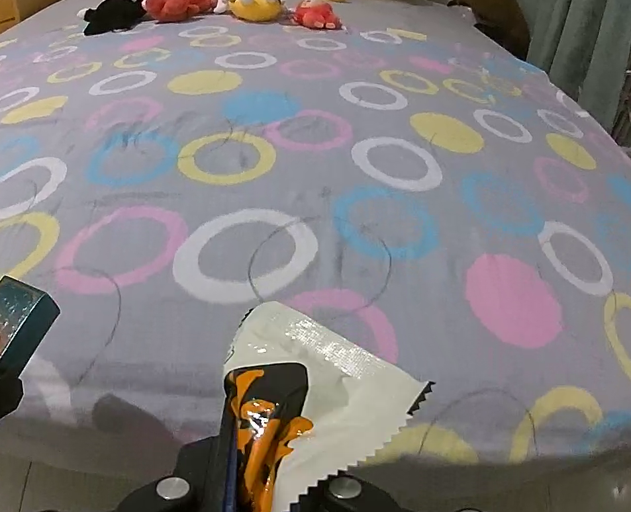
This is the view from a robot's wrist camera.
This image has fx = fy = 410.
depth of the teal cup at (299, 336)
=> I don't see a teal cup.
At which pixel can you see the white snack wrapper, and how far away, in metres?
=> (326, 375), 0.104 meters
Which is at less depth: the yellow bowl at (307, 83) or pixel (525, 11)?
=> I don't see the yellow bowl anywhere in the frame.
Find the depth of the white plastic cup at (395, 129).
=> This photo doesn't show any white plastic cup.
